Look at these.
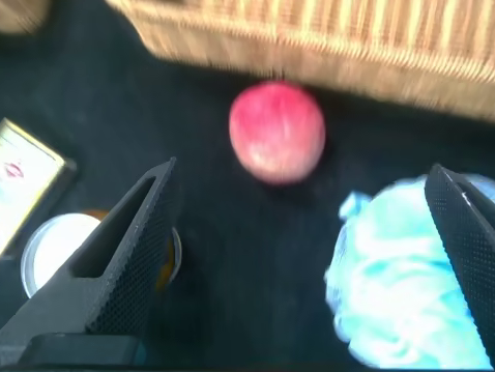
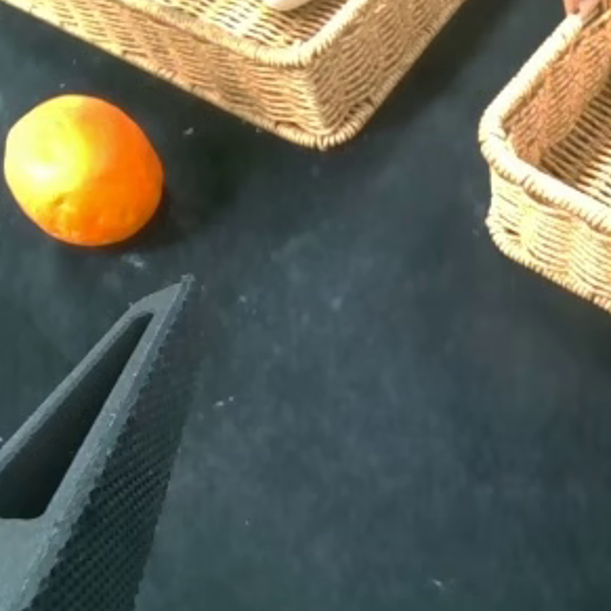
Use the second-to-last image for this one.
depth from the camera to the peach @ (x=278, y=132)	213 mm
